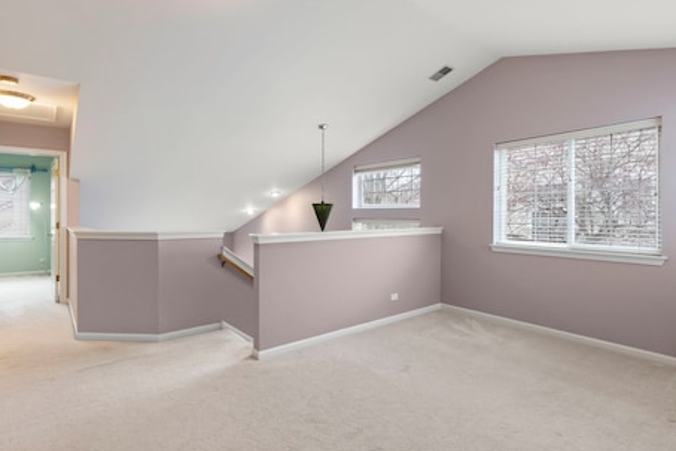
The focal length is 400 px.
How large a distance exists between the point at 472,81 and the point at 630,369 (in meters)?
3.42

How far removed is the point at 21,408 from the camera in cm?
267

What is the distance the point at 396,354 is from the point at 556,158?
2.64 meters

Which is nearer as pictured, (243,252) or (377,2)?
(377,2)

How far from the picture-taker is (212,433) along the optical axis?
92.4 inches

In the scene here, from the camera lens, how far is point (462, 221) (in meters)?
4.89

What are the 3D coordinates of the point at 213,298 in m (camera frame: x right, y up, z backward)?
(-1.30, -0.77, -4.26)

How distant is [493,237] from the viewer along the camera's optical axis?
4.57 meters

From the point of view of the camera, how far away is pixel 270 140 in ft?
16.9

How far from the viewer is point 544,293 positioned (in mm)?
4114

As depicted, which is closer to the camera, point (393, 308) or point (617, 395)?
point (617, 395)

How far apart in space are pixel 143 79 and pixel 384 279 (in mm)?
3120

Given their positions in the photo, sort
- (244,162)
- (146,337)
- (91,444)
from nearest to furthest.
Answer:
(91,444) < (146,337) < (244,162)

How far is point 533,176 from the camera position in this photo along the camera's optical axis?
429cm

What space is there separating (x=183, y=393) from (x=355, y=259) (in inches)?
80.4

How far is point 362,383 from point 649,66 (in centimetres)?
363

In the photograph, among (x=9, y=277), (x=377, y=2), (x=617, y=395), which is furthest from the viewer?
(x=9, y=277)

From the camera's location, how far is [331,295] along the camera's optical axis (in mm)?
4029

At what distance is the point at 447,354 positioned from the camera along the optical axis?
357 cm

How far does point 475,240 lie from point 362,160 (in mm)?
2245

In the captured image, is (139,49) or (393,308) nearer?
(139,49)

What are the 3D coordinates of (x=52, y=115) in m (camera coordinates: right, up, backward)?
(-3.45, 1.34, -4.95)

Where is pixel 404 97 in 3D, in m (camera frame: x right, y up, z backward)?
(0.85, 1.62, -4.93)
